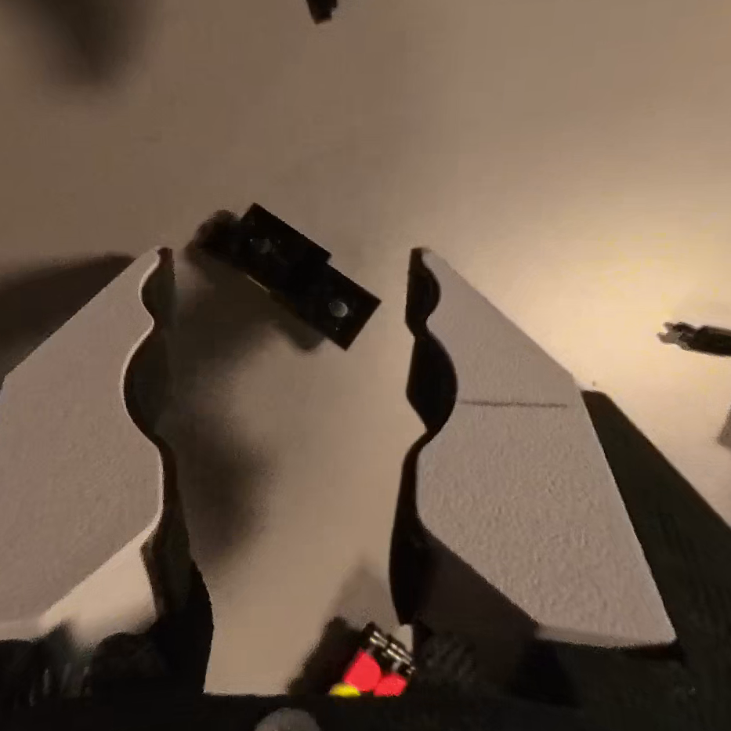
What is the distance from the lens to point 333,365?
0.561 ft

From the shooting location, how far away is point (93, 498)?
7.4 cm

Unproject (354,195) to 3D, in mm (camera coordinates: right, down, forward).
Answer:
(-5, -48, 172)

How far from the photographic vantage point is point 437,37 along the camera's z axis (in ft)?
0.58

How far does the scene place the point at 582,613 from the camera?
0.07m

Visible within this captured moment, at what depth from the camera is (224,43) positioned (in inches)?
6.26

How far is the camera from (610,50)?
0.20 meters

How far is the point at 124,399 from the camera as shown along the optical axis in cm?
8.9

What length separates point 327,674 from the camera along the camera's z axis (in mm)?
172

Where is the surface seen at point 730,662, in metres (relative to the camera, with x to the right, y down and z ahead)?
(0.033, 0.027, 0.067)

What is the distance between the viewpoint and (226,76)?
0.523 feet
